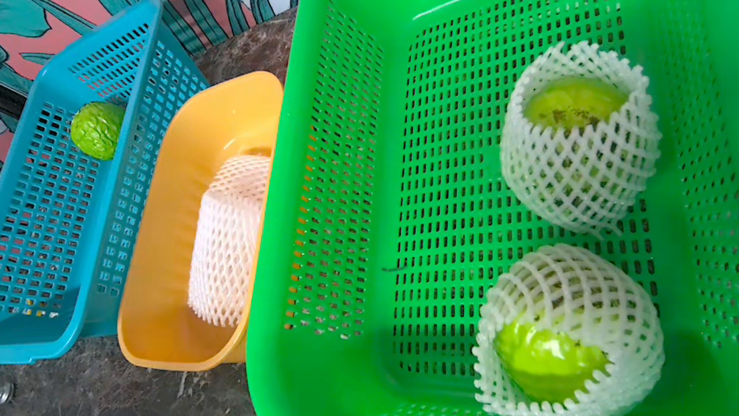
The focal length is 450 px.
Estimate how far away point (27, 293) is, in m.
0.532
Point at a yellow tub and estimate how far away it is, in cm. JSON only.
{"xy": [224, 124], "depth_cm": 47.6}
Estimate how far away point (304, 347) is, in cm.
28.1
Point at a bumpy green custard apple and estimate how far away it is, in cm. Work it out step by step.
Pixel: (547, 363)
Edges: (534, 399), (558, 333)
Size in pixels = sqrt((558 - 534)**2 + (399 - 333)**2) = 70 px
True size ~ 3.0 cm
Depth = focal length * true size / size in pixels = 450 * 3.0 / 70 = 19.3 cm
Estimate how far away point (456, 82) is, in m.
0.367
